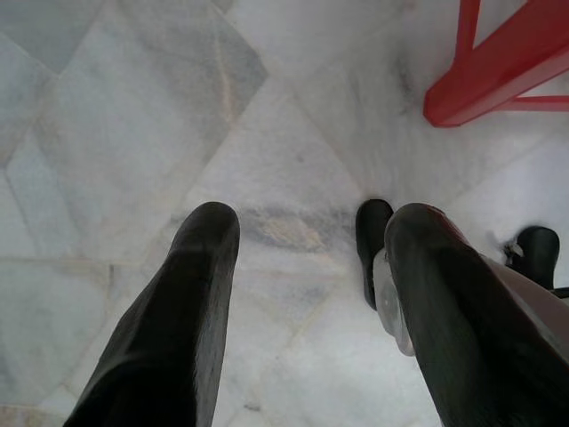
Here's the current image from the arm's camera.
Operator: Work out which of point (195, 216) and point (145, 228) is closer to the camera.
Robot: Point (195, 216).
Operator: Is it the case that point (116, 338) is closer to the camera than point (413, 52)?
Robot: Yes.
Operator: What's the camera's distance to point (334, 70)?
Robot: Around 62.6 cm.
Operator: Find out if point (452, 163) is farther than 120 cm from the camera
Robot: No.
